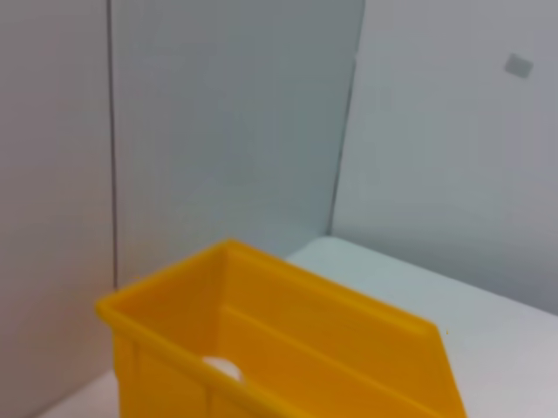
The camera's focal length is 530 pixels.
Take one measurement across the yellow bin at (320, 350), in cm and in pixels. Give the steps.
Actual span ≈ 21.4 cm
Opposite edges: (112, 329), (436, 329)
Span in the image = 436 - 112 = 324 px
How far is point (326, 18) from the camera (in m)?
0.625
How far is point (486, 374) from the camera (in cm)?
51.2
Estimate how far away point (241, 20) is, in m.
0.492
